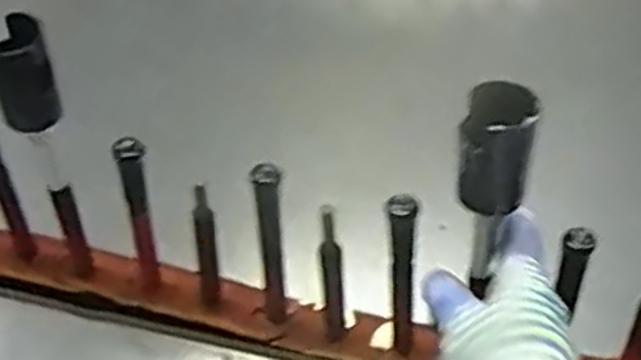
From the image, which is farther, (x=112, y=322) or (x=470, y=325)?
(x=112, y=322)

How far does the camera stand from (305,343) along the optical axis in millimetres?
645

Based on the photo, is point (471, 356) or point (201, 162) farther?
point (201, 162)

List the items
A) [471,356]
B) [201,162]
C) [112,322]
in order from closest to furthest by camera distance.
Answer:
1. [471,356]
2. [112,322]
3. [201,162]

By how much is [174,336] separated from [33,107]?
21.3 centimetres

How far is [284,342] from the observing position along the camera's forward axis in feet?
2.13

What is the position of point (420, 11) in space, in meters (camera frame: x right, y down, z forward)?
(0.128, -0.217, 1.156)

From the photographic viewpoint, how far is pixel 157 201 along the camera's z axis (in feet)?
3.97

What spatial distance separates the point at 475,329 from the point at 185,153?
2.613 ft

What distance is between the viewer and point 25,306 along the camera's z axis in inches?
27.35

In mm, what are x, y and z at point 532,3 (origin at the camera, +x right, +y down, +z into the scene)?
(261, -217, 1108)

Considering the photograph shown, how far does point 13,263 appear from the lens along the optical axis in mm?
698

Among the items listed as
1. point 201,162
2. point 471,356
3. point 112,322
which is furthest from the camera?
point 201,162

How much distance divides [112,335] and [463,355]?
318 mm

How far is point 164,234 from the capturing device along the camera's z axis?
1.22m

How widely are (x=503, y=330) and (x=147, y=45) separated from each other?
2.666ft

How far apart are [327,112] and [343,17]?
0.417 feet

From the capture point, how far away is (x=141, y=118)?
1158 millimetres

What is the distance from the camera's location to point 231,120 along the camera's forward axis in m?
1.20

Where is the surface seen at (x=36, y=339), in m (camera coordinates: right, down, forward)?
(-0.227, 0.128, 0.684)

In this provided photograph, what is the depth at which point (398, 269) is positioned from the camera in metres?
0.58

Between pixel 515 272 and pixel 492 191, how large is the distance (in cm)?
4.6
